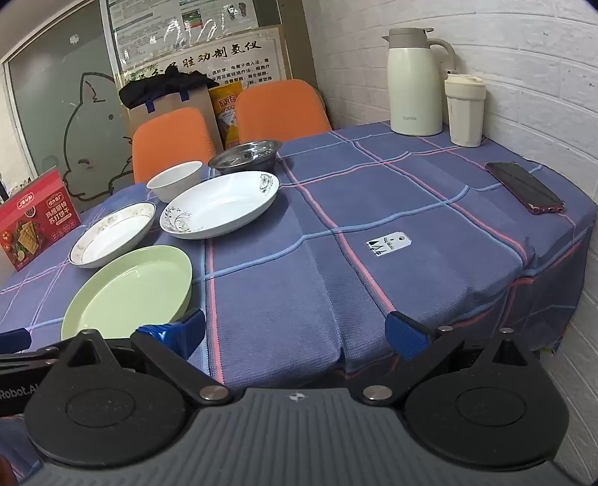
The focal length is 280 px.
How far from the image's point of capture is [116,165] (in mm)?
1359

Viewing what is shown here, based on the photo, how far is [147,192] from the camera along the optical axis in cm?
55.7

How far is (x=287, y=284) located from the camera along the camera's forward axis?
9.91 inches

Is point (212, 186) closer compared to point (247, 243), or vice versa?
point (247, 243)

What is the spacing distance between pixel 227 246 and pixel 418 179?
0.285 m

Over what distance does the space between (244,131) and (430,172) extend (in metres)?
0.811

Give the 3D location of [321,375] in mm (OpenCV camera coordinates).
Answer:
(16, 96, 186)

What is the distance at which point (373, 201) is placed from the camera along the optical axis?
34.7cm

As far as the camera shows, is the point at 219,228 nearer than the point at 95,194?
Yes

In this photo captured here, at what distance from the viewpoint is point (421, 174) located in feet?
1.278

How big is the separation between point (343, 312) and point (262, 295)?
7.6cm

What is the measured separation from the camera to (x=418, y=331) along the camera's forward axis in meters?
0.094

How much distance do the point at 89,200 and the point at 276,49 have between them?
4.750 feet

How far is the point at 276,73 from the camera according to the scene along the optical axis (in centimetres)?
131.5

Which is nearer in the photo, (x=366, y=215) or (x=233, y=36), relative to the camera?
(x=366, y=215)

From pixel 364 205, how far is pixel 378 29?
0.729 m

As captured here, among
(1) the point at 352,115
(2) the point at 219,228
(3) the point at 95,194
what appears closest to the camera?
(2) the point at 219,228

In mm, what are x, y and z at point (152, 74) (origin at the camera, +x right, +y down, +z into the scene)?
(-780, -896, 1132)

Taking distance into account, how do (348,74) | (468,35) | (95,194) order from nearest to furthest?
(468,35) → (348,74) → (95,194)

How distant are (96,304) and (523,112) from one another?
741 millimetres

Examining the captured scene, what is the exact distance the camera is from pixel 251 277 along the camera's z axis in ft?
0.886

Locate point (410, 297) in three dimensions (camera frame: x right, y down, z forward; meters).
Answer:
(0.090, 0.044, 0.213)

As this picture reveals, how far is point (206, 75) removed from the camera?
1.218 metres
